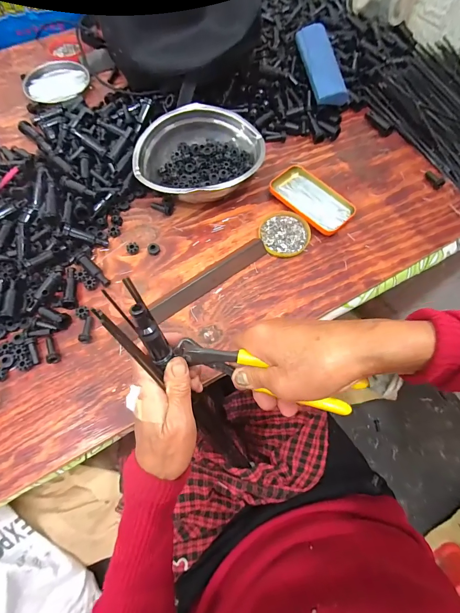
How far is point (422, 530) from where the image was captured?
1049 mm

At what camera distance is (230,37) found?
0.523 meters

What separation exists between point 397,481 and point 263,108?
122.9cm

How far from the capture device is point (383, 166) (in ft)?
1.936

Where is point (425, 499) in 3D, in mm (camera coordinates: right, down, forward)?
(677, 666, 1056)

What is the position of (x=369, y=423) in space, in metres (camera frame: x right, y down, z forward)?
(0.511, 0.428, 1.122)

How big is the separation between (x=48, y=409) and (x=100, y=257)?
0.242 meters

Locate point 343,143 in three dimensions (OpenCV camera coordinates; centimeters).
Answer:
(22.3, -32.0, 59.8)

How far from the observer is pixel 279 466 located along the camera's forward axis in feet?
1.580

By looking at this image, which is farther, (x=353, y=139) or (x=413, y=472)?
(x=413, y=472)

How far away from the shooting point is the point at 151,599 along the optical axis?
28.6 cm

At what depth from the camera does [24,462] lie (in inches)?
15.07

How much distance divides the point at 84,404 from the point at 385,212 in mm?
566

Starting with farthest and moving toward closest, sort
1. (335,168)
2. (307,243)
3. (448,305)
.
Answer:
1. (448,305)
2. (335,168)
3. (307,243)

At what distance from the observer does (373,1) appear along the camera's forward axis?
28.42 inches

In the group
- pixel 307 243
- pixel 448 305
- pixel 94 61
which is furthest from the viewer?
pixel 448 305

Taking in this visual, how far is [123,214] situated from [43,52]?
0.584 meters

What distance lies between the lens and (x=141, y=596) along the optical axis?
0.910 ft

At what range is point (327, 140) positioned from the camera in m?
0.605

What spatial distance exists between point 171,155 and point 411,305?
977mm

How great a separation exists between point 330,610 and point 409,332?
0.221 meters

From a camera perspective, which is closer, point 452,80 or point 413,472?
point 452,80

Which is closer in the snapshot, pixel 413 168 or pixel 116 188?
pixel 116 188
